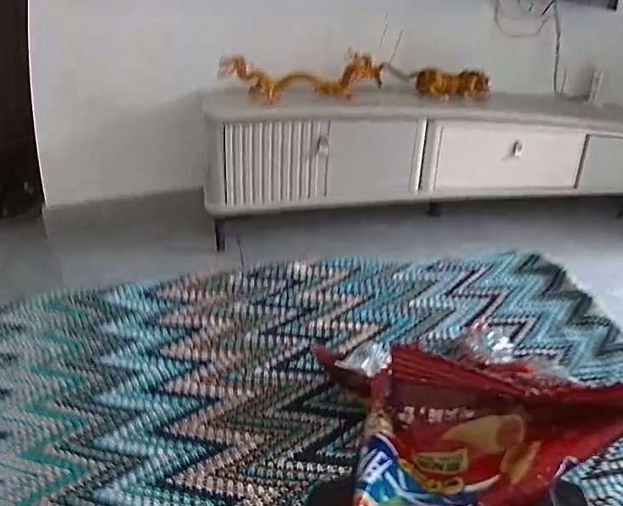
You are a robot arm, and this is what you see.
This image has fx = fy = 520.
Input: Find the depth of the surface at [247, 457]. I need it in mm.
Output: The surface at [247, 457] sits about 302 mm away.
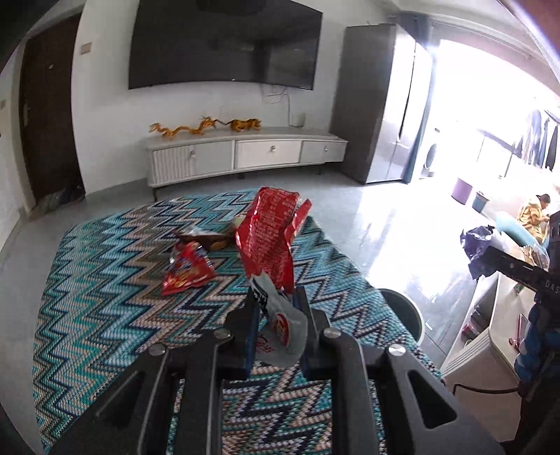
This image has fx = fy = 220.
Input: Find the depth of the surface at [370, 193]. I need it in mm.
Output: The surface at [370, 193] sits about 1891 mm away.
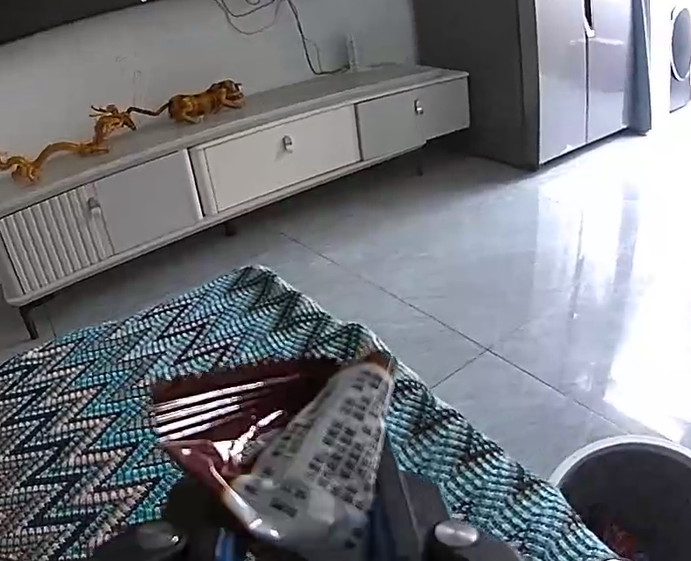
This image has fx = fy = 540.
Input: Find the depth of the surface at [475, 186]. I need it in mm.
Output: The surface at [475, 186] sits about 1955 mm away.
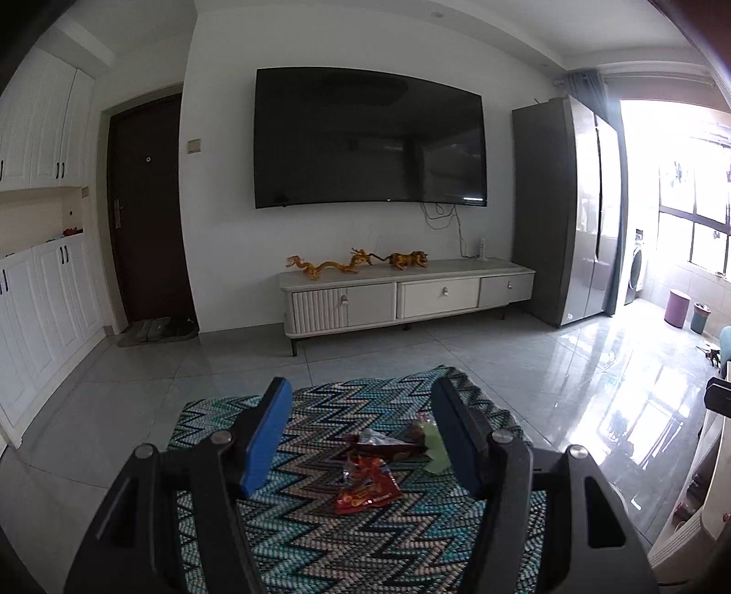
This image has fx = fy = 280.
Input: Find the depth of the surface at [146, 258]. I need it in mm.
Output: The surface at [146, 258] sits about 1814 mm away.
